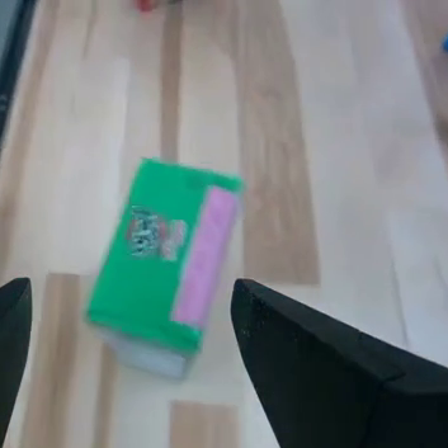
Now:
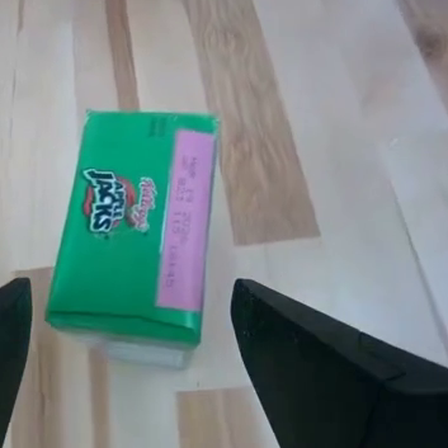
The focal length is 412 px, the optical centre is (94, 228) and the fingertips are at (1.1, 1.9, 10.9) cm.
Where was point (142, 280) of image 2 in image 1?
[162, 299]
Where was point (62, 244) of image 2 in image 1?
[106, 260]
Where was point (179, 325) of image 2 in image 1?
[186, 337]
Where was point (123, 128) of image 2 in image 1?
[165, 178]
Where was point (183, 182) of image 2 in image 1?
[208, 228]
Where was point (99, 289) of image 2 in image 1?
[129, 300]
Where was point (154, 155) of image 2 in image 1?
[187, 203]
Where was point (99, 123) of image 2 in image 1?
[147, 171]
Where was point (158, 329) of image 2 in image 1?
[167, 337]
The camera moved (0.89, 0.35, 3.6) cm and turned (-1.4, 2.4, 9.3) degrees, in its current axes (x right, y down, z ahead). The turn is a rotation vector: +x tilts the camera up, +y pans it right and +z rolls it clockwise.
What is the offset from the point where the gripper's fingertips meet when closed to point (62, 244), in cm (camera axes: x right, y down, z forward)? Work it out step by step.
Match in image 1: (106, 260)
Lens distortion: small
Without the rotation = (106, 260) rotated by (1.4, -2.4, -9.3) degrees = (93, 249)
Disparity in x = 93 − 62 = 31 px
Pixels from centre = 93 − 94 = -1 px
Depth = (focal length × move right − pixels from centre × move ahead) ÷ disparity = (412 × 0.89 − (-1) × 3.6) ÷ 31 = (366.68 − (-3.6)) ÷ 31 = 370.28 ÷ 31 = 11.9 cm
Right of the camera = (x − centre x) × depth ÷ focal length = (62 − 94) × 11.9 ÷ 412 = -0.9 cm
Down from the camera = (y − centre y) × depth ÷ focal length = (244 − 228) × 11.9 ÷ 412 = 0.5 cm
Offset = (right, down, depth) − fingertips = (-0.9, 0.5, 11.9) − (1.1, 1.9, 10.9) = (-2.0, -1.4, 1.0) cm
Between the fingers? no
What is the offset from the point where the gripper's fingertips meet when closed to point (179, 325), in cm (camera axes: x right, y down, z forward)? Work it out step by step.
Match in image 1: (186, 337)
Lens distortion: small
Without the rotation = (186, 337) rotated by (1.4, -2.4, -9.3) degrees = (183, 311)
Disparity in y = 311 − 325 = -14 px
Pixels from centre = 311 − 228 = 83 px
Depth = (focal length × move down − pixels from centre × move ahead) ÷ disparity = (412 × 0.35 − 83 × 3.6) ÷ (-14) = (144.2 − 298.8) ÷ (-14) = -154.6 ÷ (-14) = 11.0 cm
Right of the camera = (x − centre x) × depth ÷ focal length = (179 − 94) × 11.0 ÷ 412 = 2.3 cm
Down from the camera = (y − centre y) × depth ÷ focal length = (325 − 228) × 11.0 ÷ 412 = 2.6 cm
Offset = (right, down, depth) − fingertips = (2.3, 2.6, 11.0) − (1.1, 1.9, 10.9) = (1.2, 0.7, 0.1) cm
Between the fingers? yes
